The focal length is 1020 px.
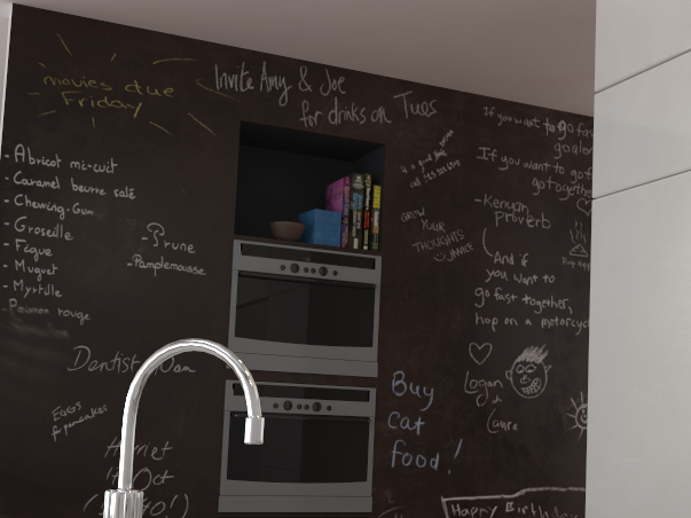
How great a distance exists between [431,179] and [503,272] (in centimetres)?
48

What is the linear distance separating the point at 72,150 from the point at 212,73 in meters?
0.58

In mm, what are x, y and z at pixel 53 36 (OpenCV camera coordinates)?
(-985, -749, 3532)

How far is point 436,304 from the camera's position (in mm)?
3959

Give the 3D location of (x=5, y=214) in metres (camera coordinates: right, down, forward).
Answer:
(-1.11, -0.14, 3.39)

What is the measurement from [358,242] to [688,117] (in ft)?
5.25

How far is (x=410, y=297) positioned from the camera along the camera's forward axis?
392cm

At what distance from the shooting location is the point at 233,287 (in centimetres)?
365

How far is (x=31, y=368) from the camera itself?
3357 millimetres

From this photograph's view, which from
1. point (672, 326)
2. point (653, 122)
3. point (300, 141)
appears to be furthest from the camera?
point (300, 141)

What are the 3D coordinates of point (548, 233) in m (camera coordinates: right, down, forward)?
(0.84, -0.11, 4.20)

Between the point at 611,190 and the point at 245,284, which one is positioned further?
the point at 245,284

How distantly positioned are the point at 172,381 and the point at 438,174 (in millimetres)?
1327

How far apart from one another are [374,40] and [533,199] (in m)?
1.02

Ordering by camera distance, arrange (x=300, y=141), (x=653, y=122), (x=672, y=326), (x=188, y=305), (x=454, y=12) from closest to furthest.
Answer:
(x=672, y=326)
(x=653, y=122)
(x=454, y=12)
(x=188, y=305)
(x=300, y=141)

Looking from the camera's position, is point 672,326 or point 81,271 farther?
point 81,271

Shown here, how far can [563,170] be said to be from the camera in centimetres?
427

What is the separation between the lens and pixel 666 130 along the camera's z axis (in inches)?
103

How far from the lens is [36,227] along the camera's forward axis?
343 centimetres

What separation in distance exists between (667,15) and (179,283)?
184cm

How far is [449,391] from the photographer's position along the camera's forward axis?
3933 mm

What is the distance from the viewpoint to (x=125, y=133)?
3581 mm
